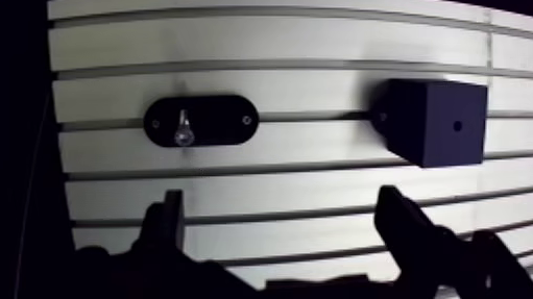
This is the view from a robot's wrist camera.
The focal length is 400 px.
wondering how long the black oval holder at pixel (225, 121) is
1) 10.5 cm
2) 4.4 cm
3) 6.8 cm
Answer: 1
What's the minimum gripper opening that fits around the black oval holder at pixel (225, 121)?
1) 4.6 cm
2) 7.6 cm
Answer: 1
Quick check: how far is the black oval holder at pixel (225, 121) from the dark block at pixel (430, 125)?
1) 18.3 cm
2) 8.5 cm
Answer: 1
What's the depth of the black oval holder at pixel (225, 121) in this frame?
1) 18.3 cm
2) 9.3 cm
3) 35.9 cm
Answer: 3
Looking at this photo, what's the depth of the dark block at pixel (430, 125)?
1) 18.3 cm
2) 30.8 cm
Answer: 2
